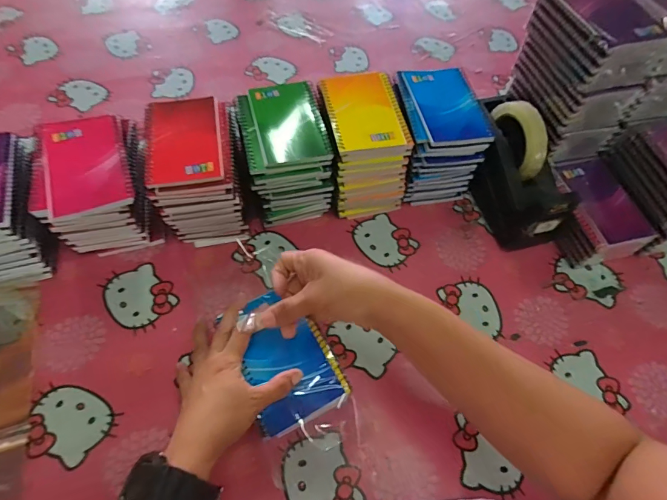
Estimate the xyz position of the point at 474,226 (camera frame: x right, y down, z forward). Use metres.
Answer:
(0.201, -0.033, 0.553)

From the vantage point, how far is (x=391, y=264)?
1.684ft

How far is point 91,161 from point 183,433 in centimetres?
31.3

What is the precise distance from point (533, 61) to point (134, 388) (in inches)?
24.46

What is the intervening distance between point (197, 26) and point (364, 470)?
2.610ft

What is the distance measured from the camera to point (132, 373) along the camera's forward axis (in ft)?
1.408

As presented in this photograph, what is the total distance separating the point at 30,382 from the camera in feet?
1.370

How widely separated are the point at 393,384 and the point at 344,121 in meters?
0.315

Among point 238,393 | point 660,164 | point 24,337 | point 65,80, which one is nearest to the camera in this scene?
point 238,393

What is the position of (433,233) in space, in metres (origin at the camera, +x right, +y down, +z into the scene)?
(0.140, -0.023, 0.544)

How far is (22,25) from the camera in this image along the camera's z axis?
0.716 metres

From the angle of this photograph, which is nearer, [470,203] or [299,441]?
[299,441]

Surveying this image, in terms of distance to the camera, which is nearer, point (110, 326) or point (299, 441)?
point (299, 441)

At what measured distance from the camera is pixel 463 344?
0.292 metres

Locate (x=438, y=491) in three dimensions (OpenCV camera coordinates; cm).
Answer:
(10.6, 24.5, 39.4)

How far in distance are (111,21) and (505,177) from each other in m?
0.765

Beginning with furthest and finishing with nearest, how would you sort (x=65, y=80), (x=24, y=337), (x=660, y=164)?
(x=65, y=80) > (x=660, y=164) > (x=24, y=337)

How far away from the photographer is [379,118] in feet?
1.557

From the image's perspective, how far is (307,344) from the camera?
15.78 inches

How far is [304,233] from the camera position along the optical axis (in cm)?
52.6

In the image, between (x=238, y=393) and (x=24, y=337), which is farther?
(x=24, y=337)

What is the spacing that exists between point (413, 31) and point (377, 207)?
453mm

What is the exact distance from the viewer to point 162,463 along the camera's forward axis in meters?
0.286
